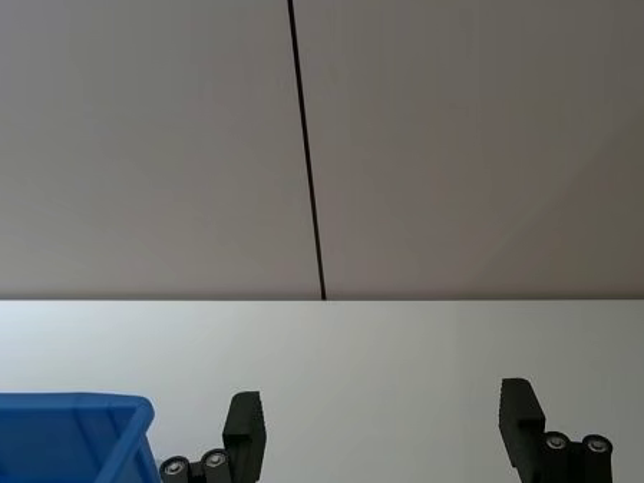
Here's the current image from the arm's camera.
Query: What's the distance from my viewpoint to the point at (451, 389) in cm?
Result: 44.4 cm
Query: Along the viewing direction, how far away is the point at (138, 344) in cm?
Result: 53.7 cm
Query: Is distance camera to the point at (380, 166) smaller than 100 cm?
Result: yes
